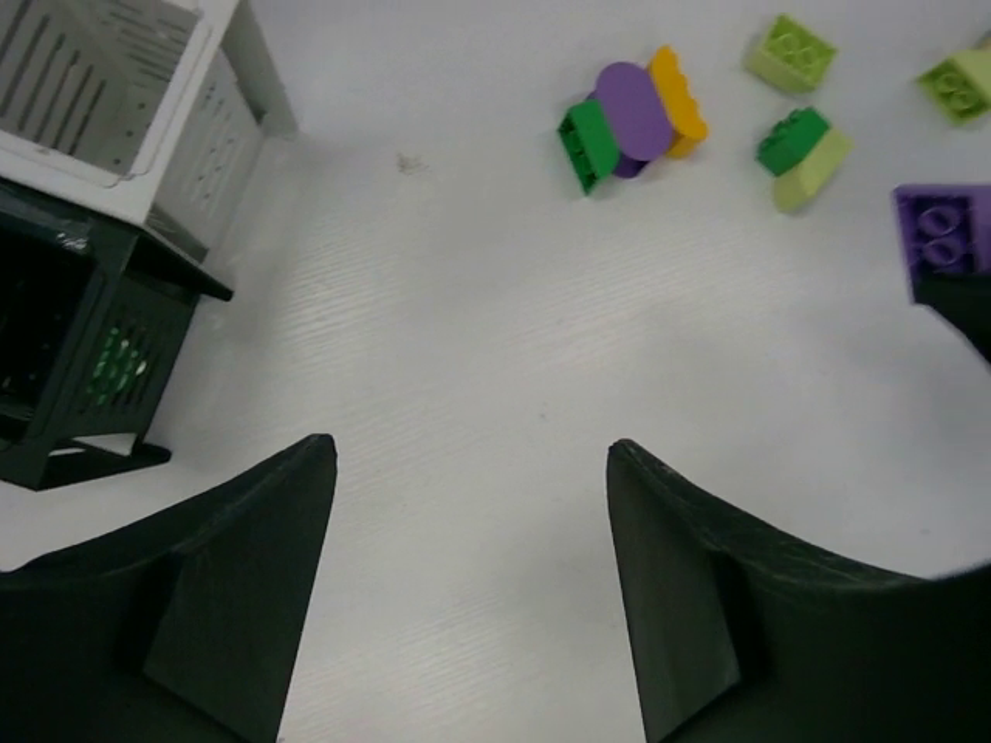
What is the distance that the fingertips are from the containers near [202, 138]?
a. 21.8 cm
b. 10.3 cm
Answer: a.
